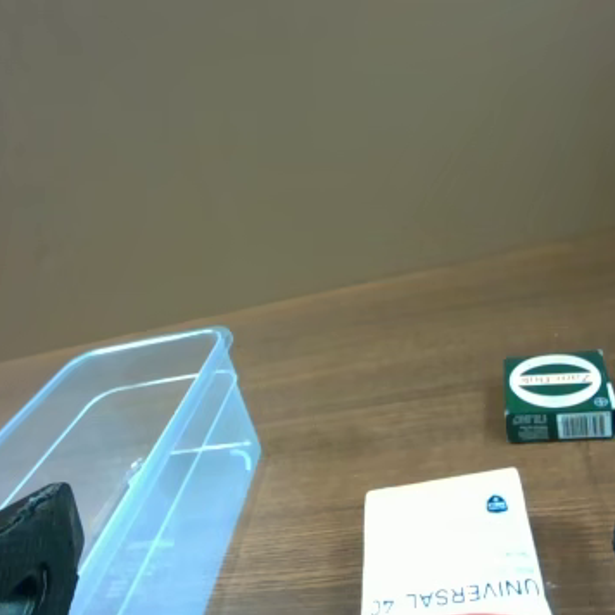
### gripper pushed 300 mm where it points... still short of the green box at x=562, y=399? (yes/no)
no

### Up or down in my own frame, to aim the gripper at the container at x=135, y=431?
down

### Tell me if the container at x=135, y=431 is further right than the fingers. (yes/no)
no

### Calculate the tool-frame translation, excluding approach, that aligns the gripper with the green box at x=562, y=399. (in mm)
right: 121 / down: 123

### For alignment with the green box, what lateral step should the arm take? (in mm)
right: 121

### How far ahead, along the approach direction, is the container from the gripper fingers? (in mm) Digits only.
272

